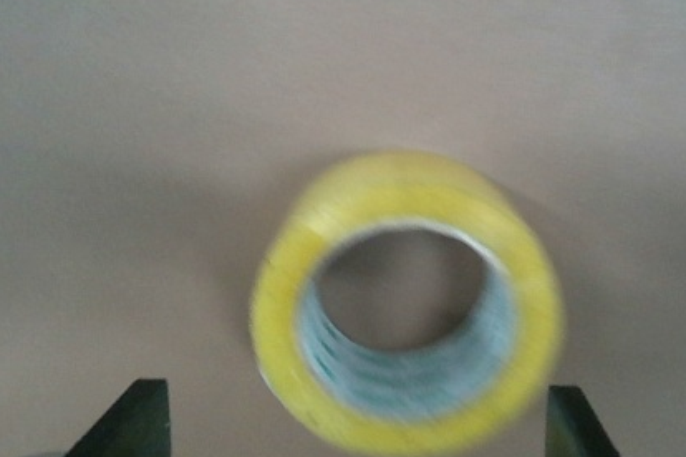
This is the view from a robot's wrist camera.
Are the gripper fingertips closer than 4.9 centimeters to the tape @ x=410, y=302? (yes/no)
No
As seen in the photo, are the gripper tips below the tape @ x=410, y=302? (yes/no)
Yes
